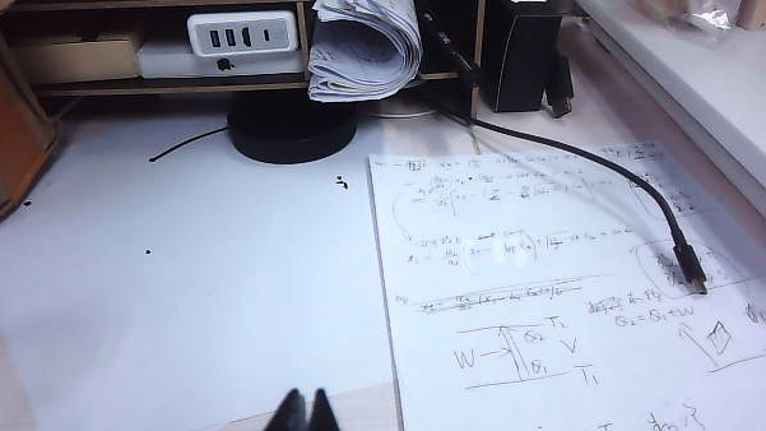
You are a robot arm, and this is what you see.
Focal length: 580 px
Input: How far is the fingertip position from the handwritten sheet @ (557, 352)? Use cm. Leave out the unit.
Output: 20.5
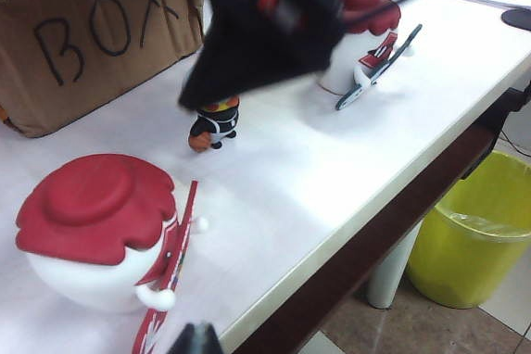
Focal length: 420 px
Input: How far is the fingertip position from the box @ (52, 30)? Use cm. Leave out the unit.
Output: 26.2
